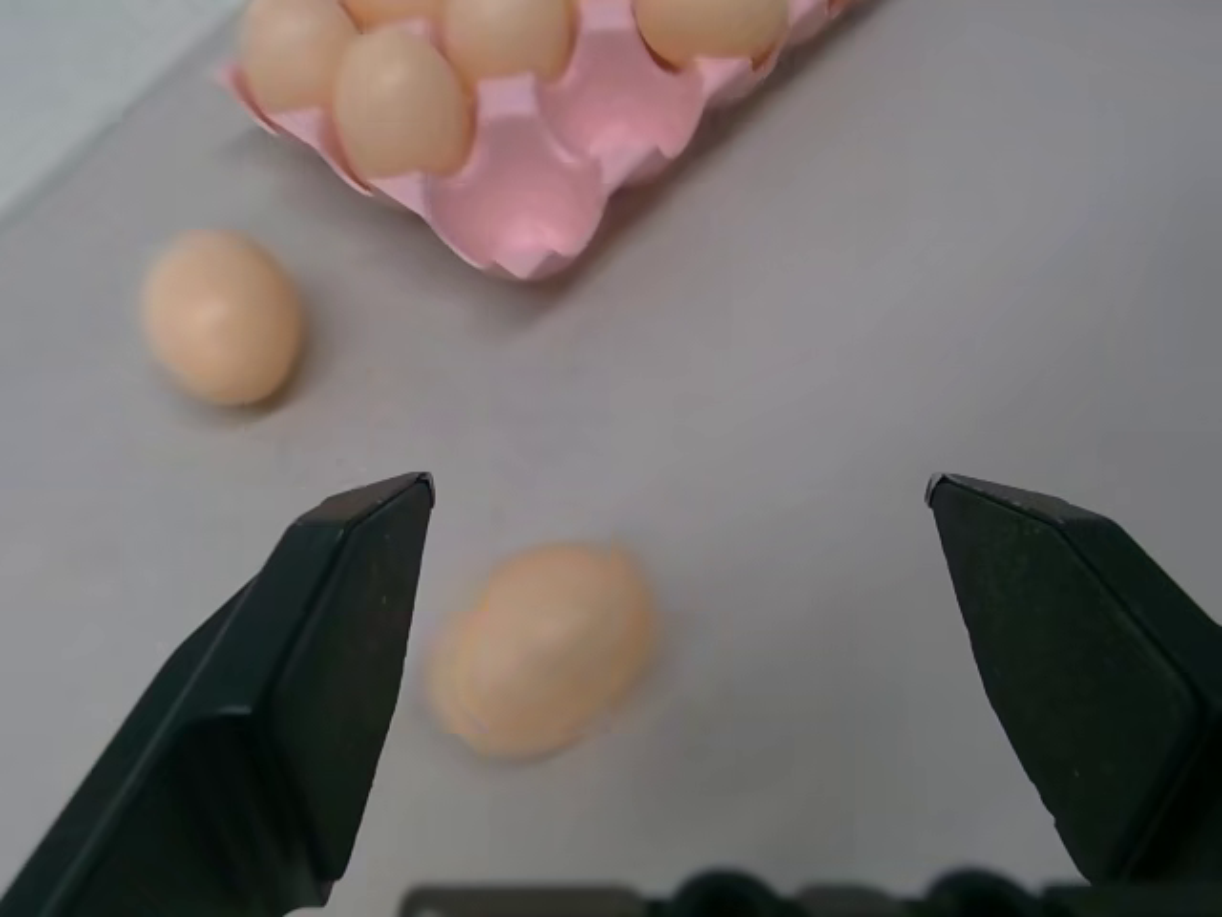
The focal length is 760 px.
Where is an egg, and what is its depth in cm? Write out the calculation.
Location: (558, 639)
Endpoints: (466, 742), (627, 555)
Span in the image = √((627 - 466)² + (742 - 555)²) = 247 px
True span ≈ 4.8 cm
Distance = focal length · true span / span in the image = 760 · 4.8 / 247 = 14.8 cm
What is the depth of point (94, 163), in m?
0.253
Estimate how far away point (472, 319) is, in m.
0.216
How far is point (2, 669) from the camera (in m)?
0.169
